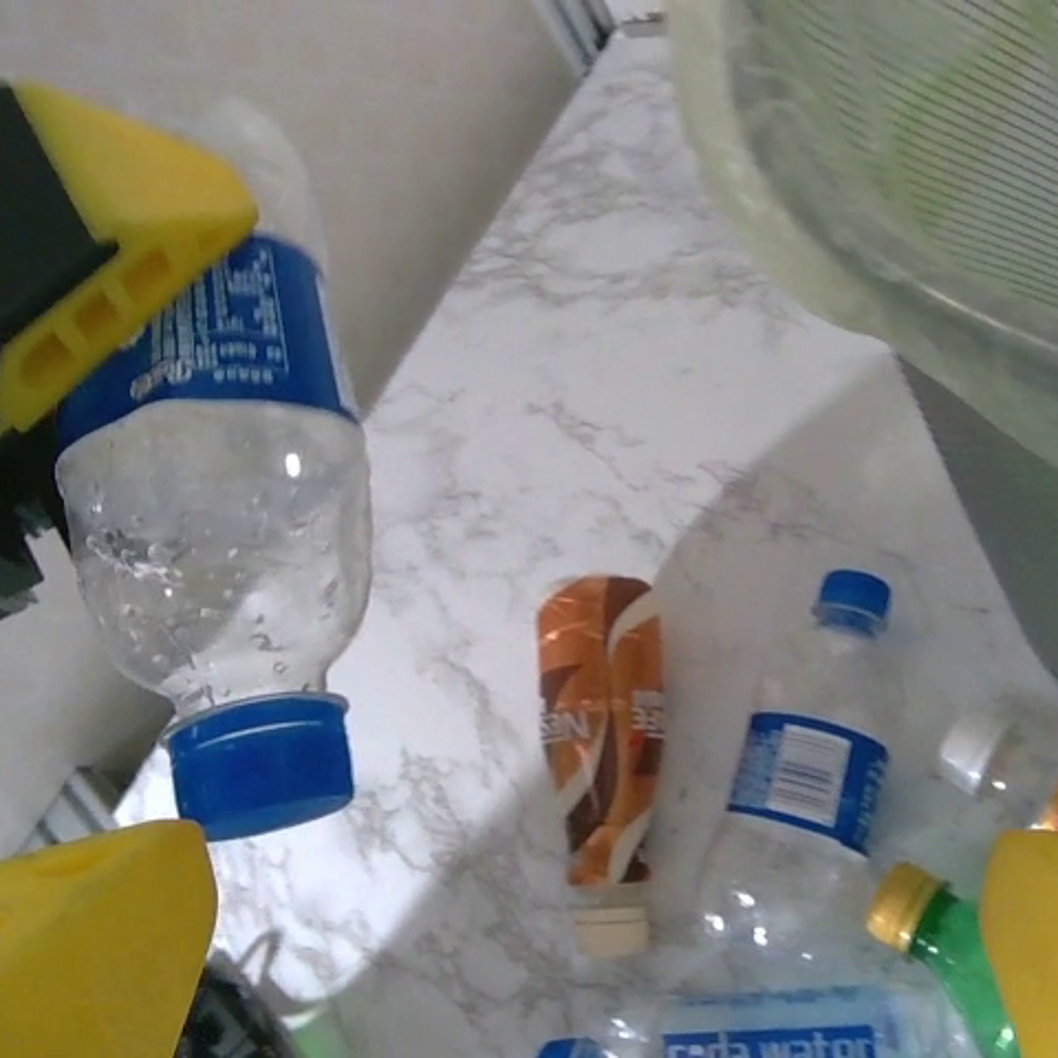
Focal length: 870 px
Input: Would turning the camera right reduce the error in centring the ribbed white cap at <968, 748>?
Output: yes
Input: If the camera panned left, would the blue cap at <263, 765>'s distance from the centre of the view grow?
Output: no
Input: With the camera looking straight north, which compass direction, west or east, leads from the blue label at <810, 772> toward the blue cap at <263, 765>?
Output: west
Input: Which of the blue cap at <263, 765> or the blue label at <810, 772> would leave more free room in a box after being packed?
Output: the blue cap
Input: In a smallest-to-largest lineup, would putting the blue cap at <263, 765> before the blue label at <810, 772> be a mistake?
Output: no
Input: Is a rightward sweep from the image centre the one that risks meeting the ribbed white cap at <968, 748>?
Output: yes
